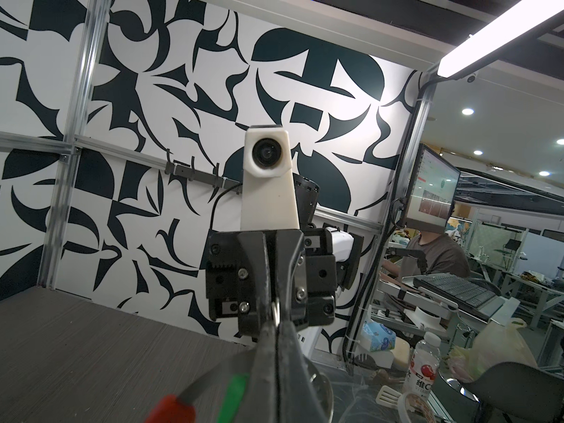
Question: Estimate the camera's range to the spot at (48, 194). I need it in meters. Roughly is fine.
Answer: 0.70 m from the camera.

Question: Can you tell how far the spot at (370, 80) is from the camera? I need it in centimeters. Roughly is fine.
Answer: That's 73 cm.

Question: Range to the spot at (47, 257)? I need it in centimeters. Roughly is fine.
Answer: About 74 cm from the camera.

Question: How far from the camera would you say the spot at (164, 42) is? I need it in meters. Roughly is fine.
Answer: I'd say 0.70 m.

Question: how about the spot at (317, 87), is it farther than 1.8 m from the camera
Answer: No.

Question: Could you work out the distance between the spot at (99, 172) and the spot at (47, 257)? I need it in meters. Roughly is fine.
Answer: Somewhere around 0.30 m.

